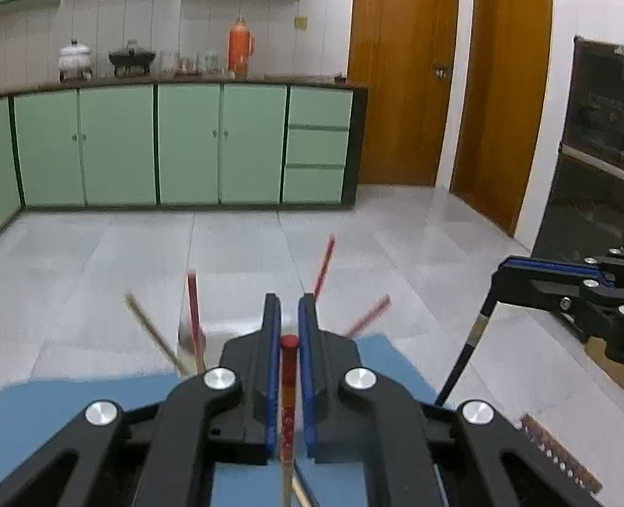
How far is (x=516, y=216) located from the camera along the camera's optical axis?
2290 millimetres

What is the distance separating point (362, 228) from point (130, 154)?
1422mm

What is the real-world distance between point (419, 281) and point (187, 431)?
176.2 centimetres

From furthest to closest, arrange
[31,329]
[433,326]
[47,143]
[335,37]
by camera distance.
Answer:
[335,37] → [47,143] → [433,326] → [31,329]

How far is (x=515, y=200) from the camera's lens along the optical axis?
7.918 feet

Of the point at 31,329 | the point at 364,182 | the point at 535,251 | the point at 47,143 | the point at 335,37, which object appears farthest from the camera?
the point at 364,182

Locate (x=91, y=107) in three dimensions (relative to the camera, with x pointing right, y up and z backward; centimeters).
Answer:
(-123.2, 79.3, -175.6)

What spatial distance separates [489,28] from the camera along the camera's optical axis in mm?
2394

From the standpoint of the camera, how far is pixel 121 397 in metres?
0.41

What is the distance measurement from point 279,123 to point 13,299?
165.1 centimetres

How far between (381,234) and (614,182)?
1325mm

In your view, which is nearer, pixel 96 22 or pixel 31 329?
pixel 31 329

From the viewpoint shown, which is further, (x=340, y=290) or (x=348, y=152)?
(x=348, y=152)

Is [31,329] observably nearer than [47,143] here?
Yes

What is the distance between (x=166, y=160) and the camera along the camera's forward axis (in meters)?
2.01

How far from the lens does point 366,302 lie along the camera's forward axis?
1566 millimetres

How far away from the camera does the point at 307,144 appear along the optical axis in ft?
7.07

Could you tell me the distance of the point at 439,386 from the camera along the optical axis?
1.16 m

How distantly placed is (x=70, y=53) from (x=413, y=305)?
2.36 m

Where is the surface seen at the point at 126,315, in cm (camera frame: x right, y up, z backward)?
(-69.2, -24.6, -130.6)

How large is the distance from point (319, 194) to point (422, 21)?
1.63m

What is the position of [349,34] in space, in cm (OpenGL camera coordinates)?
(29.4, 155.3, -239.0)

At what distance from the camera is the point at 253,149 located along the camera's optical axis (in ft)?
6.89
